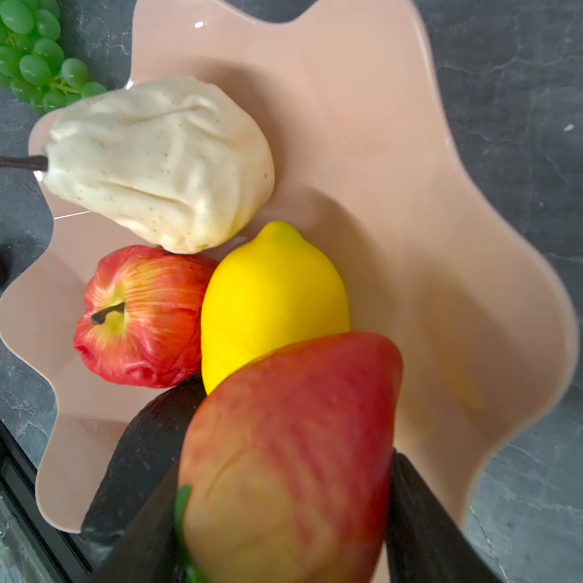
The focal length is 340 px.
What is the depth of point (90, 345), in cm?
14.7
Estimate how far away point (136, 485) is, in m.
0.127
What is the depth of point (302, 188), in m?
0.161
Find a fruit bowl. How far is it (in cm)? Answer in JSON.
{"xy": [452, 286], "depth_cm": 10.8}
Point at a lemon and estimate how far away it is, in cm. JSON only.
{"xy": [274, 301], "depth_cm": 11.8}
